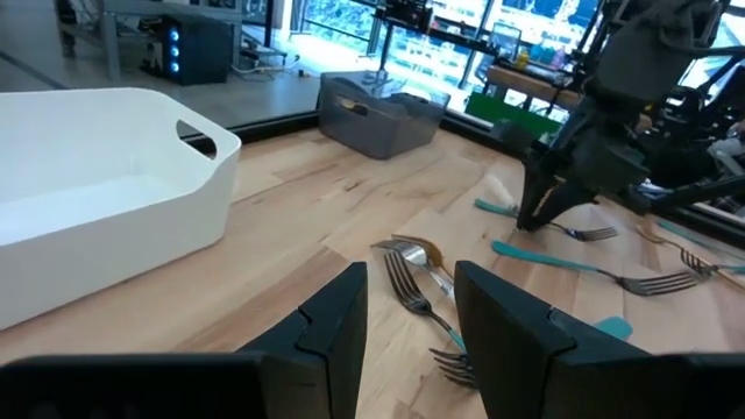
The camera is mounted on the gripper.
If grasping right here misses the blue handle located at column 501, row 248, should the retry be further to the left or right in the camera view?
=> right
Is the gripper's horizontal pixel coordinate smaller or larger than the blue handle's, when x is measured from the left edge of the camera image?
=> smaller
